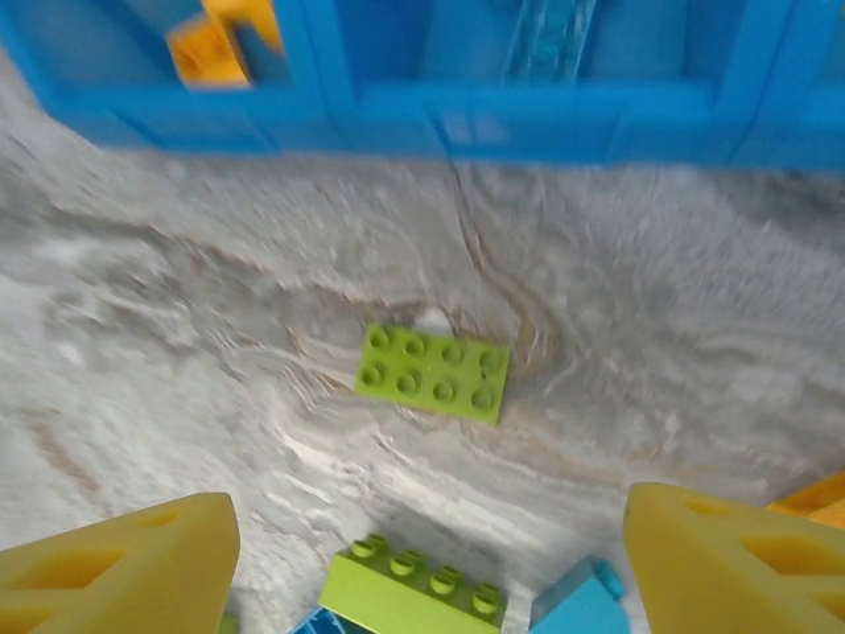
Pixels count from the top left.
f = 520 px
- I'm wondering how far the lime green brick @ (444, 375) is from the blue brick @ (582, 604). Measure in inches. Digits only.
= 3.8
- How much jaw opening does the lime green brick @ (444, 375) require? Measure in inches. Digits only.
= 1.2
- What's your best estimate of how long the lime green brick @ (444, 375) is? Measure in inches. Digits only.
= 2.5
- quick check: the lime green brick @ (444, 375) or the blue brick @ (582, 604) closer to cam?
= blue brick
